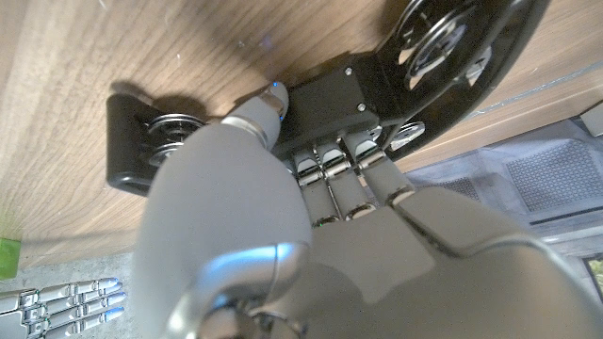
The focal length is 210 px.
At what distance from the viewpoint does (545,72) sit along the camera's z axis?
22.1 centimetres

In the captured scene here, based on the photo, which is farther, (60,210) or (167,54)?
(60,210)

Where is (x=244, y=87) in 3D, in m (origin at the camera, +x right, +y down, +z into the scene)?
(-0.036, -0.055, 0.143)

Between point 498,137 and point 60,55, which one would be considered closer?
point 60,55

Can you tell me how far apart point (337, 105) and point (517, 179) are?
56.8 cm

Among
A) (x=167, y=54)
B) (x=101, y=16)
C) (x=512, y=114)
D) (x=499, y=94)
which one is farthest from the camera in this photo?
(x=512, y=114)

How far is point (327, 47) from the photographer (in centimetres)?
12.6

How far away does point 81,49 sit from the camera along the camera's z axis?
0.321 ft

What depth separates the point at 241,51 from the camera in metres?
0.12

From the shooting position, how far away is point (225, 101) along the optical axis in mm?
151

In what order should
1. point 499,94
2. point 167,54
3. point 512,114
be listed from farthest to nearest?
point 512,114 > point 499,94 > point 167,54

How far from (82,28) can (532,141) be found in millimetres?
683

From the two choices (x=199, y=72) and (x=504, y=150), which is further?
(x=504, y=150)

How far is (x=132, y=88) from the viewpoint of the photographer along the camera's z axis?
12.4 centimetres

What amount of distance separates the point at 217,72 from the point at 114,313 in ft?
1.69

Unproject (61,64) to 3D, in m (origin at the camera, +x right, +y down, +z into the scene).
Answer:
(-0.115, -0.050, 0.102)

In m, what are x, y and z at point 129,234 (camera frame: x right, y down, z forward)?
(-0.411, 0.136, 0.515)

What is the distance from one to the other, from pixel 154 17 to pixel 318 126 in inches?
3.45

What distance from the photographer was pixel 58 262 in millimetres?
649

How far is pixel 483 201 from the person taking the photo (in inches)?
18.56

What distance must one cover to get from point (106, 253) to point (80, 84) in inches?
34.43

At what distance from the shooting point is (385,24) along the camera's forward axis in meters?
0.12

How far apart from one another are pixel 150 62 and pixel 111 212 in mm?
322
